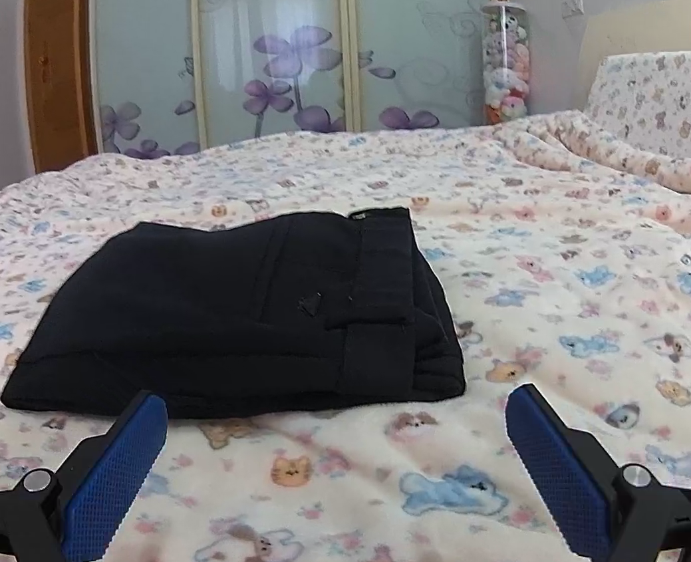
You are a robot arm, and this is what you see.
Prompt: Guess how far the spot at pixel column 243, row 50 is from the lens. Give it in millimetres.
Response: 1958 mm.

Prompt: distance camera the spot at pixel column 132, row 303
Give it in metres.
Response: 0.281 m.

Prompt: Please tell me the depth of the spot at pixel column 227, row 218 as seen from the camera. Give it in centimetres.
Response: 56.8 cm.

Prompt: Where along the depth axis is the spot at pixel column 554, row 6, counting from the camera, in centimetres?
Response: 139.2 cm.

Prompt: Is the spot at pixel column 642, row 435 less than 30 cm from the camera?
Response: Yes.

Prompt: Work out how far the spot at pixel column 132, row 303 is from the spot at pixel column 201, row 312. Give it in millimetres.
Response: 61 mm.

